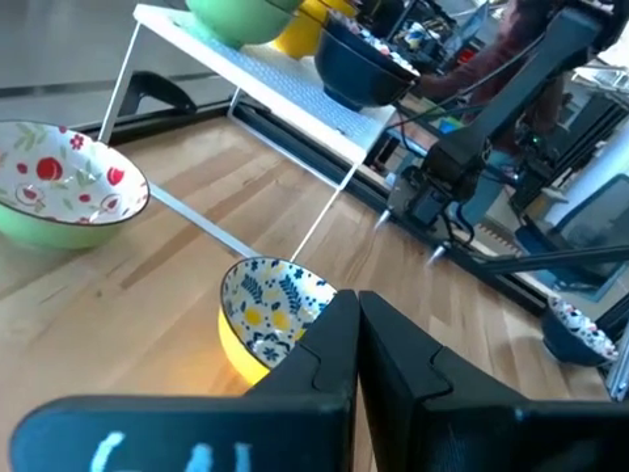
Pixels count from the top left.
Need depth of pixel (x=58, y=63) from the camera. 2426 millimetres.
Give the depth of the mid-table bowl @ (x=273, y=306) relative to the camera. 356 millimetres.
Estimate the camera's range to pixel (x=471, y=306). 611 millimetres.
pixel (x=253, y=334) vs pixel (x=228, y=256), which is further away Pixel (x=228, y=256).
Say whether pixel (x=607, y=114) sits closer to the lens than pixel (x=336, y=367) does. No.
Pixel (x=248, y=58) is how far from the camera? 409 millimetres.
